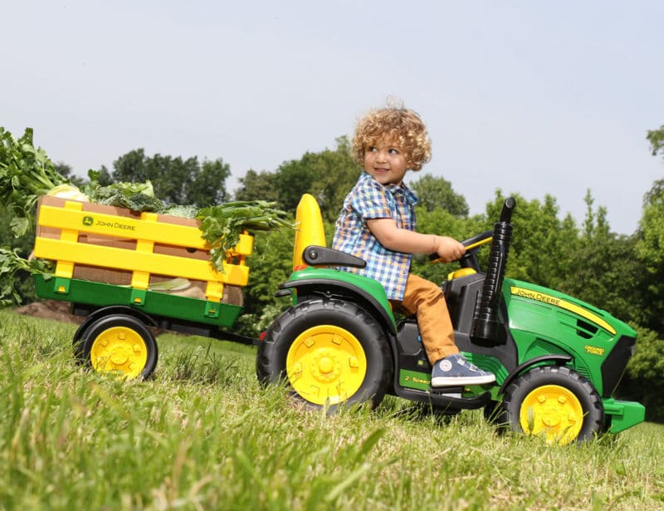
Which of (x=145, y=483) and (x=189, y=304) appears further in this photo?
(x=189, y=304)

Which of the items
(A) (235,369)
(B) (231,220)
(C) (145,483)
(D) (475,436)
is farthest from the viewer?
(A) (235,369)

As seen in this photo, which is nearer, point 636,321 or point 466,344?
point 466,344

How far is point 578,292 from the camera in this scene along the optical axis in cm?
3334

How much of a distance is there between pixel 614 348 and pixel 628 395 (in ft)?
105

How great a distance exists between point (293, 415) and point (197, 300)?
5.21 ft

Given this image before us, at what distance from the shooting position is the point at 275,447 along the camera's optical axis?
8.20 ft

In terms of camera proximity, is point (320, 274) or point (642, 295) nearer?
point (320, 274)

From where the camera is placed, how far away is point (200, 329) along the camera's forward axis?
17.4 feet

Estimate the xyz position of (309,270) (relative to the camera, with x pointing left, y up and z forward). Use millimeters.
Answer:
(146, -95, 4754)

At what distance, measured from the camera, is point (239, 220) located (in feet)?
17.0

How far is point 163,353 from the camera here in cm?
784

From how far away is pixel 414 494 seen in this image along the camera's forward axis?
94.0 inches

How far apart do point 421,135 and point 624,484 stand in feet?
8.50

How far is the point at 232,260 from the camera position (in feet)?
17.5

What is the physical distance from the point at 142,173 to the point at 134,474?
59.2 m

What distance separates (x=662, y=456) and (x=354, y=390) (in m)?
2.30

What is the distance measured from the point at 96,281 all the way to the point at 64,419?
2802mm

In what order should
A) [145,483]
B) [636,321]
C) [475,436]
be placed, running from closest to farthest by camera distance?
[145,483]
[475,436]
[636,321]

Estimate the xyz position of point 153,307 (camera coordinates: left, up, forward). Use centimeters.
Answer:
(125, -36, 519)

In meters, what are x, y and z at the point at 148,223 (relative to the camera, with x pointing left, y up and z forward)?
(1.28, 0.22, 5.19)

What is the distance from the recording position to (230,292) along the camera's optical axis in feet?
17.3

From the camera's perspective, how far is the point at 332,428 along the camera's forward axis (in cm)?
370
